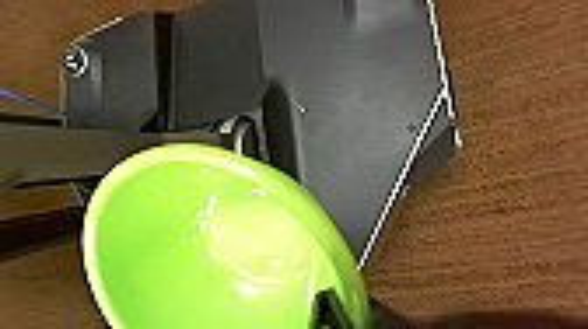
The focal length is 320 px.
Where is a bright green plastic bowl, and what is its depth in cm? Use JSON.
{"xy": [215, 246], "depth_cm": 16.9}
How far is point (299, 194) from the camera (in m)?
0.12
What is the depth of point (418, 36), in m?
0.39
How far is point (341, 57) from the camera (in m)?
0.42
